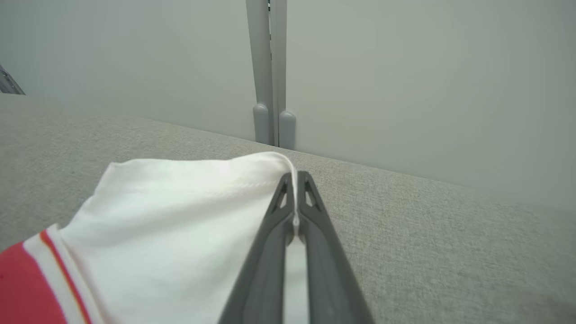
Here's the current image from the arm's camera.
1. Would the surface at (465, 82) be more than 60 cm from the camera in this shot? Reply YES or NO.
NO
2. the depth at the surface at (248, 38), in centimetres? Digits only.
42.9
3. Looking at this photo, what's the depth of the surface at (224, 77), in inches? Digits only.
19.8
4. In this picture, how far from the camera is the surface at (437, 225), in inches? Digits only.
6.5
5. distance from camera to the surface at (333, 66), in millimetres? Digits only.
406
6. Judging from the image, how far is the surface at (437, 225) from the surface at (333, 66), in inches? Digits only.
12.9
